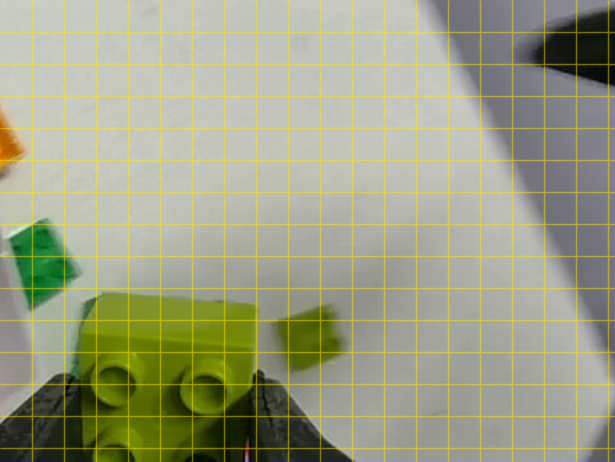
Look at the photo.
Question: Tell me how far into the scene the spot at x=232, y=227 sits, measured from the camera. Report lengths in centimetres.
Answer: 44.4

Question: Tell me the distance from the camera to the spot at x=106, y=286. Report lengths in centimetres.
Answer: 37.4

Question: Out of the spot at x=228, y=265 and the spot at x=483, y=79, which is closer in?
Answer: spot at x=228, y=265

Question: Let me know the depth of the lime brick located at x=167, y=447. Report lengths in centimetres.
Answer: 13.3

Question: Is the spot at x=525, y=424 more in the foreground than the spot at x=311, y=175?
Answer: No.

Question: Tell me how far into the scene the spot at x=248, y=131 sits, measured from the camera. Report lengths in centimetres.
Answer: 47.3

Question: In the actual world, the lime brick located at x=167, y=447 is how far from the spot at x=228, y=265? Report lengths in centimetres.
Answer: 30.3

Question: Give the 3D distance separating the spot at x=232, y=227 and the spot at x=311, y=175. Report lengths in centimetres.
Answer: 8.2

